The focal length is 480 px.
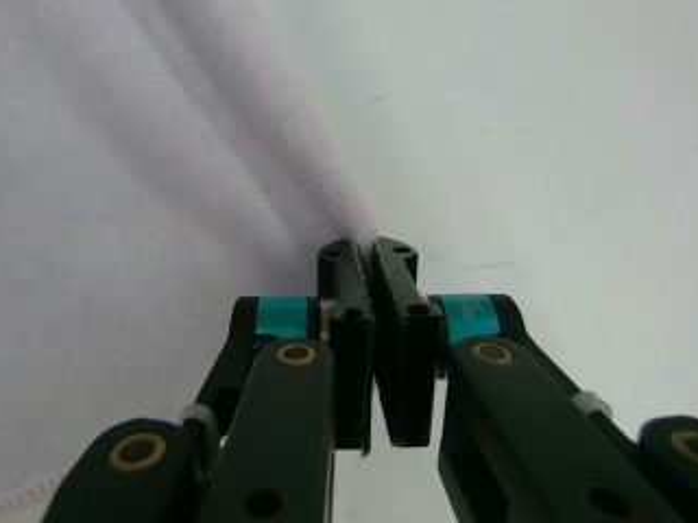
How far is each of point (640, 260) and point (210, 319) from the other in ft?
0.56

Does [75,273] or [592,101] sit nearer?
[75,273]

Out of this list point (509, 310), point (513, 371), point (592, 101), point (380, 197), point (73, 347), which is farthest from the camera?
point (592, 101)

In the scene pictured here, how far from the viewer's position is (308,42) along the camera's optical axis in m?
0.17

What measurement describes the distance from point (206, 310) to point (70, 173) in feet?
0.20

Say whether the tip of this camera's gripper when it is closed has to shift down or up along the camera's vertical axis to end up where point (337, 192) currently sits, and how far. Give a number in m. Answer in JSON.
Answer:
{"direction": "up", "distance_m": 0.028}

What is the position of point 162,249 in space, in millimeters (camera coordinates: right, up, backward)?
(-60, 4, -149)

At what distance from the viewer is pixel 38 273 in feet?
0.45

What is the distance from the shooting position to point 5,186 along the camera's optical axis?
136 millimetres

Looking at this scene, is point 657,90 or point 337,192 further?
point 657,90

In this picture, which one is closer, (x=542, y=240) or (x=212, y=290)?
(x=212, y=290)

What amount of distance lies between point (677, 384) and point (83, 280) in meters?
0.23

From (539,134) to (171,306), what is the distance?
152 millimetres

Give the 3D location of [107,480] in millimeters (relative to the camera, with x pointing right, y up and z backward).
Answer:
(-26, -24, -50)

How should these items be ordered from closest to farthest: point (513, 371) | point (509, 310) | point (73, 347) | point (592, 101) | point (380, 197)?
point (513, 371)
point (509, 310)
point (73, 347)
point (380, 197)
point (592, 101)

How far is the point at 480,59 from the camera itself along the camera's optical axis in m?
0.18

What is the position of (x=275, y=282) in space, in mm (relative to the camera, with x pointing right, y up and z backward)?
(-25, -7, -157)

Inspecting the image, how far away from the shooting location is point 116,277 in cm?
14.5

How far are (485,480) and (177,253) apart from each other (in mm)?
115

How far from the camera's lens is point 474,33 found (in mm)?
185

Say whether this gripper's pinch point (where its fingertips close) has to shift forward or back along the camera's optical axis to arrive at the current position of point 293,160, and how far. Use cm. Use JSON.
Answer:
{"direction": "forward", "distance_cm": 3.7}

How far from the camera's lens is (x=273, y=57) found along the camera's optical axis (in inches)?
5.89

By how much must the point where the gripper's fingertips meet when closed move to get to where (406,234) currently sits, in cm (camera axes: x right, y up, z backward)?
(2.0, 1.6, -6.0)

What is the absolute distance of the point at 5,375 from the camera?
5.29 inches

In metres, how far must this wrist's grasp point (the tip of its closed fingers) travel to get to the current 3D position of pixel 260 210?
0.06

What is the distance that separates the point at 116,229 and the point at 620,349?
19.3 centimetres

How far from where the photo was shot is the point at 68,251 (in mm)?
141
